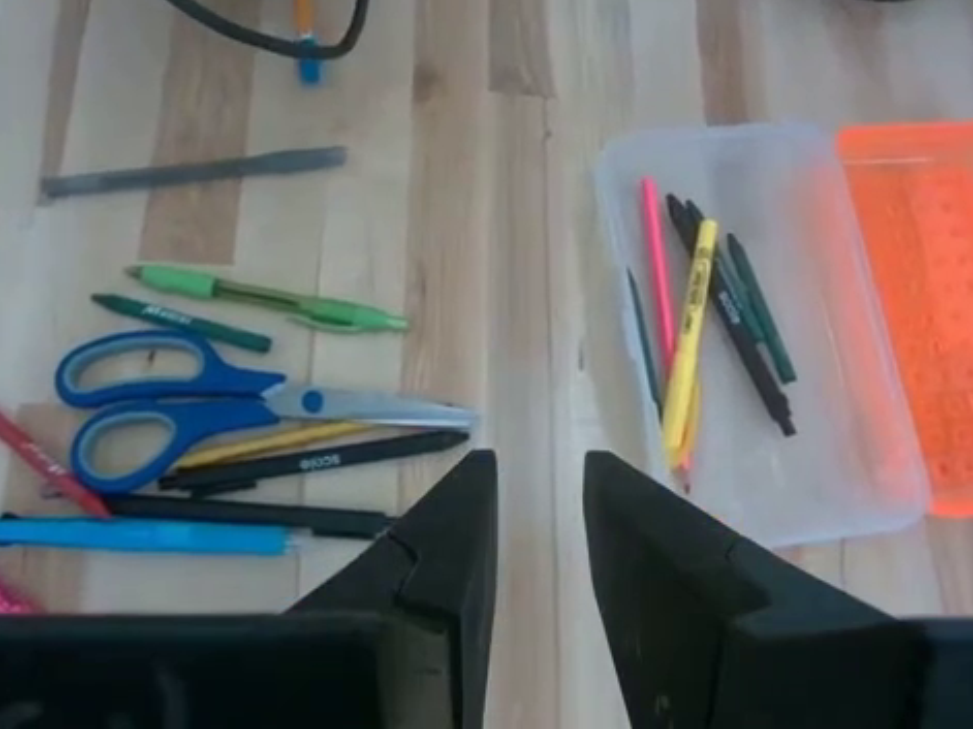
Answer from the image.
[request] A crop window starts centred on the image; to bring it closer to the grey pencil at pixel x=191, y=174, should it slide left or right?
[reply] Left.
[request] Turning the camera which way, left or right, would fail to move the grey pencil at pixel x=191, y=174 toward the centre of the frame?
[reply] Right.
